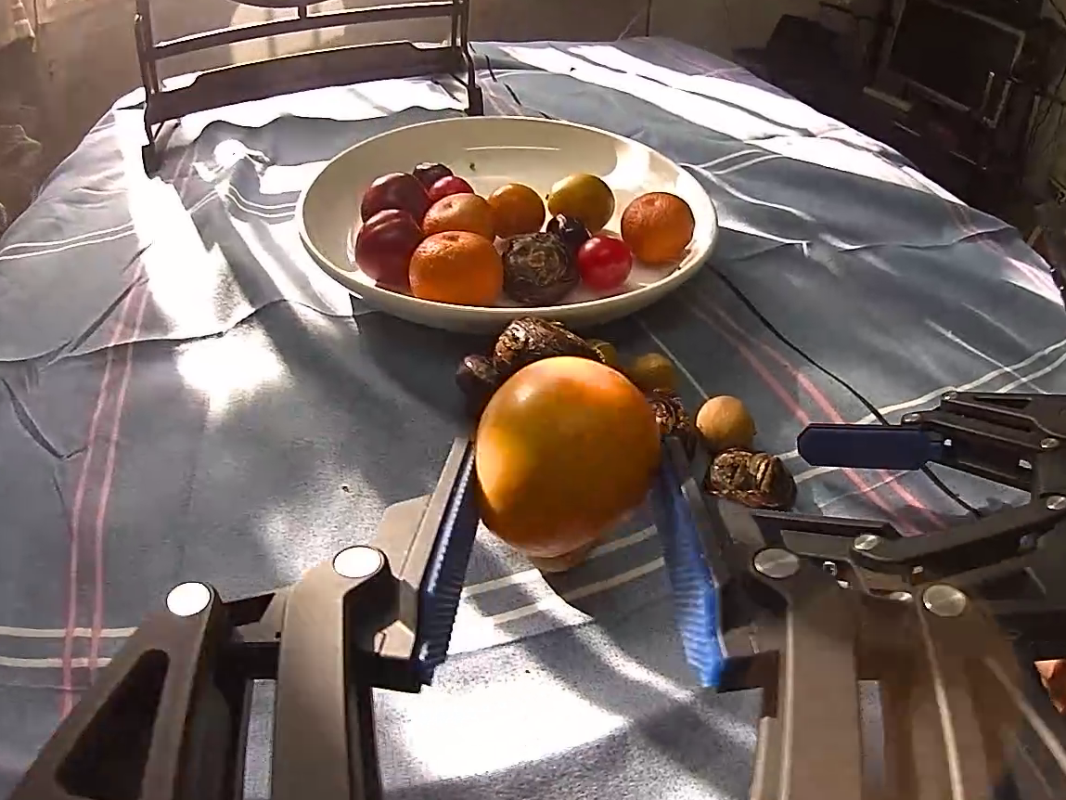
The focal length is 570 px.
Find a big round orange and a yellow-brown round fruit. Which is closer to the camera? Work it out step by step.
Big round orange: pixel (459, 269), depth: about 26.5 cm
Yellow-brown round fruit: pixel (568, 436), depth: about 10.8 cm
Depths: 10.8 < 26.5
Closer: yellow-brown round fruit
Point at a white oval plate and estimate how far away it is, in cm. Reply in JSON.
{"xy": [495, 151], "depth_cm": 43.1}
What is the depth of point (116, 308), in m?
0.267
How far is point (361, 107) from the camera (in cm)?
56.6
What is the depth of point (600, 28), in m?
1.273
